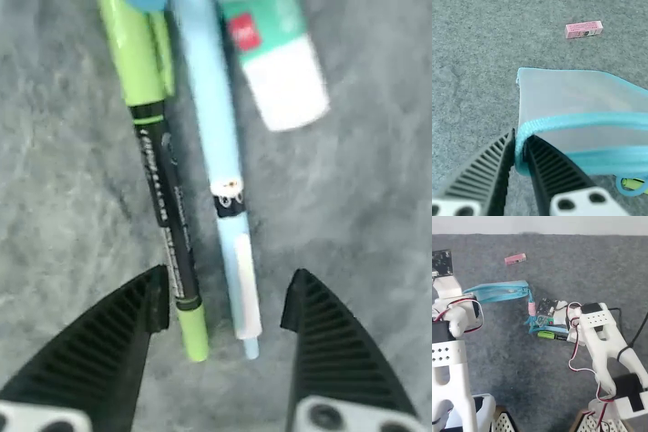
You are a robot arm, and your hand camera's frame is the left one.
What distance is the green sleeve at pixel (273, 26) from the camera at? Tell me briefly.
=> The green sleeve at pixel (273, 26) has a depth from the camera of 110 millimeters.
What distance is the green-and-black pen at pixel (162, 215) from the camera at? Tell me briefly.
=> The green-and-black pen at pixel (162, 215) has a depth from the camera of 129 millimeters.
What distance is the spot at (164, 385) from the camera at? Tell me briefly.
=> The spot at (164, 385) has a depth from the camera of 172 millimeters.
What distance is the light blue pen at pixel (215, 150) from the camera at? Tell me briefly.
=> The light blue pen at pixel (215, 150) has a depth from the camera of 130 millimeters.
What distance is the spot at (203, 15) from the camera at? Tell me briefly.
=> The spot at (203, 15) has a depth from the camera of 115 millimeters.
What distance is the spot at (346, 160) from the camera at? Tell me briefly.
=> The spot at (346, 160) has a depth from the camera of 146 millimeters.
